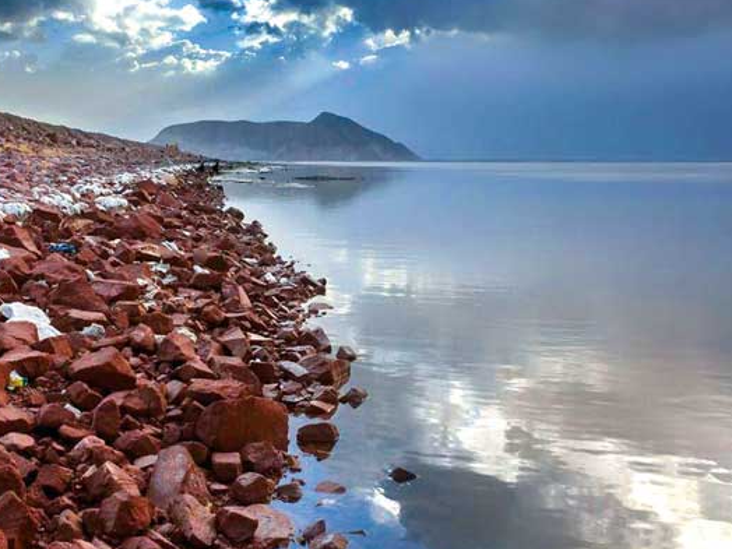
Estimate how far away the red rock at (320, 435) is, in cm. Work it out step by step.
Endpoints: (295, 436), (339, 436)
Physical span ≈ 35.6 cm
Span in the image = 339 - 295 = 44 px
Focal length ≈ 700 px
Depth = focal length × physical span / span in the image = 700 × 35.6 / 44 = 566.4 cm
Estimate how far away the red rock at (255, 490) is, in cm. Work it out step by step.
Endpoints: (229, 488), (275, 488)
Physical span ≈ 29.3 cm
Span in the image = 275 - 229 = 46 px
Depth = focal length × physical span / span in the image = 700 × 29.3 / 46 = 445.9 cm
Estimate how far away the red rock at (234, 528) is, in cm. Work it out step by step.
Endpoints: (215, 524), (258, 524)
Physical span ≈ 24.5 cm
Span in the image = 258 - 215 = 43 px
Depth = focal length × physical span / span in the image = 700 × 24.5 / 43 = 398.8 cm
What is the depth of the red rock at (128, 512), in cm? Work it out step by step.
Endpoints: (98, 515), (152, 515)
Physical span ≈ 28.4 cm
Span in the image = 152 - 98 = 54 px
Depth = focal length × physical span / span in the image = 700 × 28.4 / 54 = 368.1 cm
